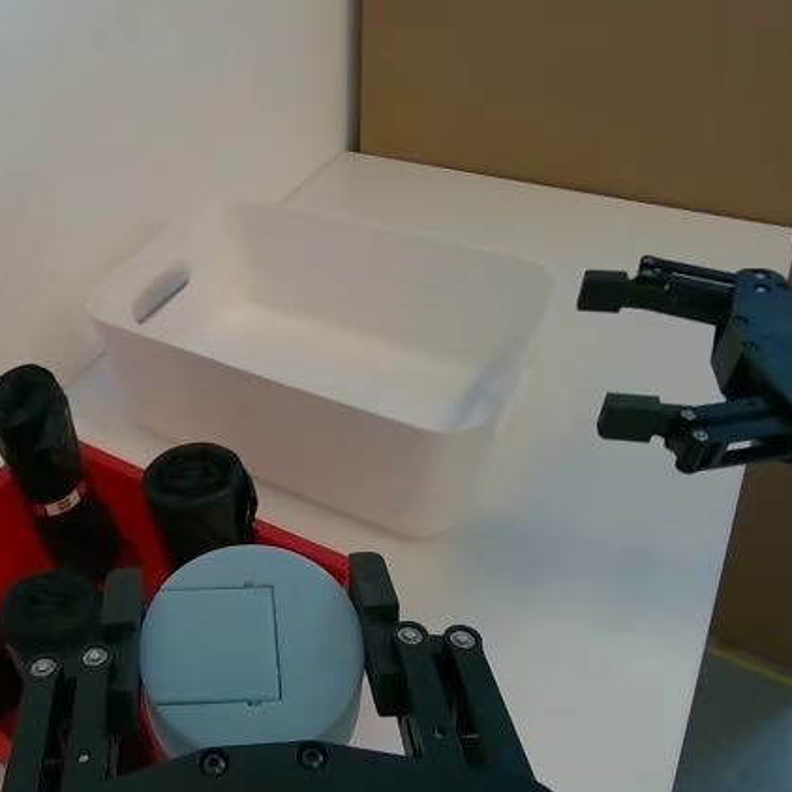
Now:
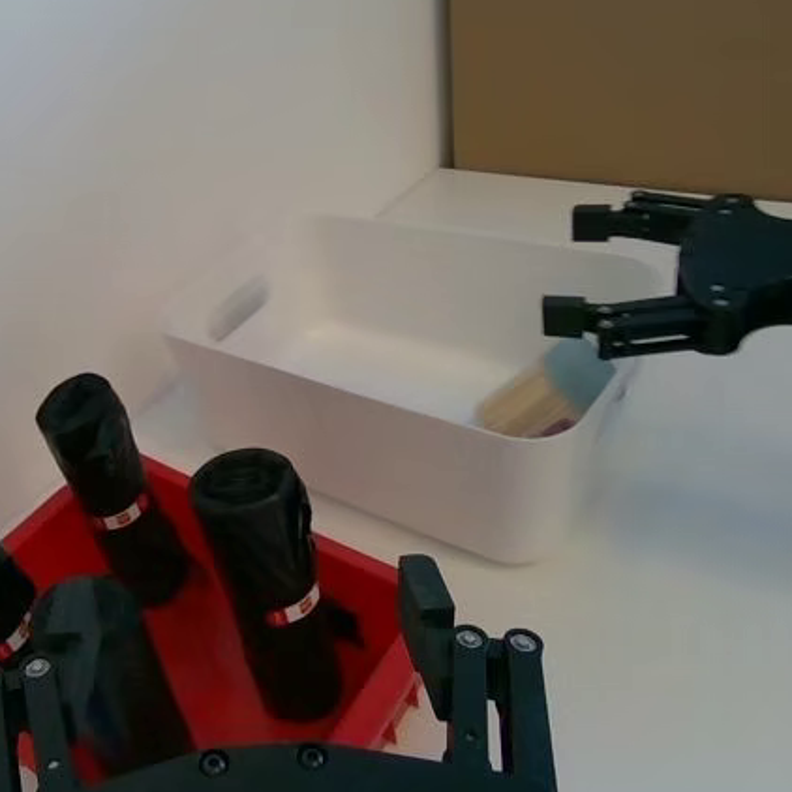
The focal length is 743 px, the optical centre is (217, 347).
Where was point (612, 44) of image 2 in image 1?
[510, 47]
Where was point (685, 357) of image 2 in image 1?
[566, 346]
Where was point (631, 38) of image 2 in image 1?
[527, 43]
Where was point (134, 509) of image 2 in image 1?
[74, 495]
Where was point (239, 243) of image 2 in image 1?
[159, 223]
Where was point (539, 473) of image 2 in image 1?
[449, 460]
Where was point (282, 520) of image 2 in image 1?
[231, 512]
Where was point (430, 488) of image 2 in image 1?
[350, 471]
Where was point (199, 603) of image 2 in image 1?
hidden
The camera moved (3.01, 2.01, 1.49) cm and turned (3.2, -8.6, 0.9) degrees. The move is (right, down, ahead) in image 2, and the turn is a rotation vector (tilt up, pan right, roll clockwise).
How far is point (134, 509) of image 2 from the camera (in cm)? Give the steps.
Match in image 1: (74, 495)
Lens distortion: small
With the camera's turn undone = (74, 495) rotated by (-3.2, 8.6, -0.9) degrees = (189, 537)
Shift in x = 189 - 134 = 55 px
Pixels from centre = 189 - 217 = -28 px
Depth = (focal length * move right - pixels from centre * move ahead) / shift = (743 * 3.01 - (-28) * 1.49) / 55 = (2236.43 - (-41.72)) / 55 = 2278.15 / 55 = 41.4 cm
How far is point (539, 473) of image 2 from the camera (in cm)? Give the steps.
Match in image 1: (449, 460)
Lens distortion: small
With the camera's turn undone = (449, 460) rotated by (-3.2, 8.6, -0.9) degrees = (584, 506)
Shift in x = 584 - 539 = 45 px
Pixels from centre = 584 - 217 = 367 px
Depth = (focal length * move right - pixels from centre * move ahead) / shift = (743 * 3.01 - 367 * 1.49) / 45 = (2236.43 - 546.83) / 45 = 1689.6 / 45 = 37.5 cm
